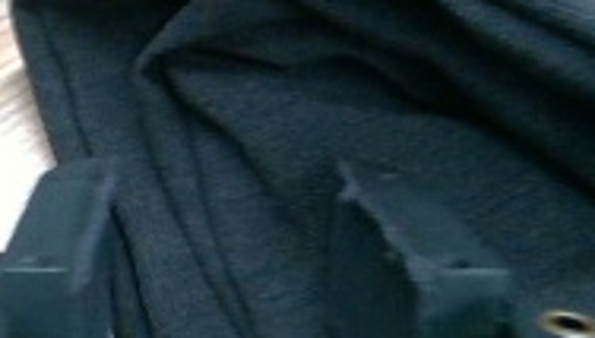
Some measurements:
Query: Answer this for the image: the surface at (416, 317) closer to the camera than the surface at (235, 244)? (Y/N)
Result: Y
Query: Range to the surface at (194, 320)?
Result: 9.5 centimeters.
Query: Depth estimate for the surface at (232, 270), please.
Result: Depth: 9.9 centimeters.
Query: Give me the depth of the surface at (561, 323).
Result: I'd estimate 7.7 centimeters.
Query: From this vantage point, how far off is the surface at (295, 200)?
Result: Its depth is about 10.5 centimeters.
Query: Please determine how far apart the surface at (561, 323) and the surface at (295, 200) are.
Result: About 4.1 centimeters apart.
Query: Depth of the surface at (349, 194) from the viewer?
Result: About 9.4 centimeters from the camera.
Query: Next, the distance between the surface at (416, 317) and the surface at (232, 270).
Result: It comes to 3.3 centimeters.
